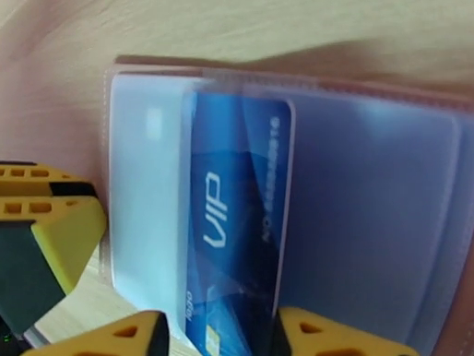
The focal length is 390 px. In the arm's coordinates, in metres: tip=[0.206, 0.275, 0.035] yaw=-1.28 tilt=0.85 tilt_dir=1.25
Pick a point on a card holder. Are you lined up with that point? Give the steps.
Card holder: at (468, 153)
Going straight down, the gripper lands at: (231, 321)
Gap right in the image ≈ 0.051 m
Gap up in the image ≈ 0.044 m
Image right, in the arm's axes = (cos(yaw), sin(yaw)) = (cos(-1.28), sin(-1.28)) = (0.287, -0.958)
Image up, in the arm's axes = (-sin(yaw), cos(yaw)) = (0.958, 0.287)
Move = gap right · image right + gap up · image up = 0.051 · (0.287, -0.958) + 0.044 · (0.958, 0.287) = (0.057, -0.036) m
Target = tip + move = (0.206, 0.275) + (0.057, -0.036) = (0.263, 0.239) m
Length of the move = √(0.057² + (-0.036)²) = 0.067 m
Lined up (within 0.02 m)? 0.067 ≥ 0.02, so no
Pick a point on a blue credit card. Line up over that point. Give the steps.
Blue credit card: at (241, 134)
Going straight down, the gripper lands at: (231, 321)
Gap right in the image ≈ 0.005 m
Gap up in the image ≈ 0.050 m
Image right, in the arm's axes = (cos(yaw), sin(yaw)) = (cos(-1.28), sin(-1.28)) = (0.287, -0.958)
Image up, in the arm's axes = (-sin(yaw), cos(yaw)) = (0.958, 0.287)
Move = gap right · image right + gap up · image up = 0.005 · (0.287, -0.958) + 0.050 · (0.958, 0.287) = (0.049, 0.010) m
Target = tip + move = (0.206, 0.275) + (0.049, 0.010) = (0.255, 0.285) m
Length of the move = √(0.049² + 0.010²) = 0.050 m
Lined up already (within 0.02 m)? 0.050 ≥ 0.02, so no
